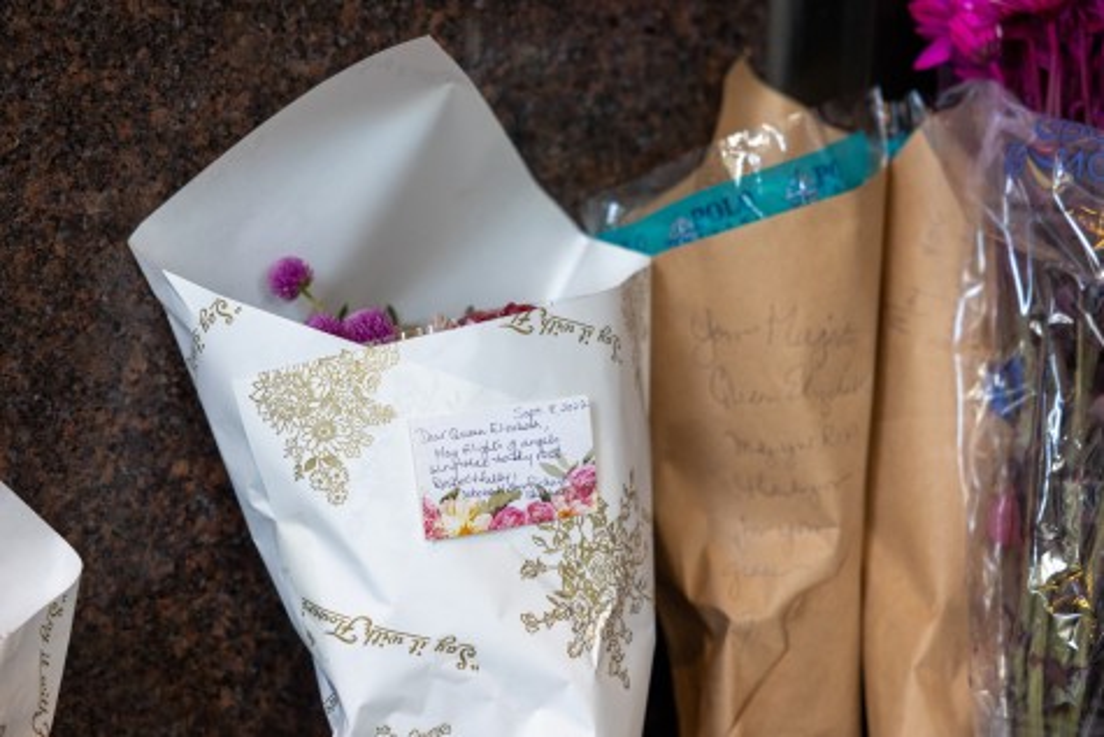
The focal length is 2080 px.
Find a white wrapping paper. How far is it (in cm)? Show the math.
Location: (361, 410)
Opposite edges: (319, 89), (535, 731)
Span in the image = √((535 − 319)² + (731 − 89)²) = 677 px
Real span ≈ 34.0 cm
Depth = focal length × real span ÷ span in the image = 2080 × 34.0 ÷ 677 = 104.5 cm
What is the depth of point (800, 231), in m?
1.14
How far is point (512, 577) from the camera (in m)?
1.04
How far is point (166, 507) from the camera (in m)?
1.12
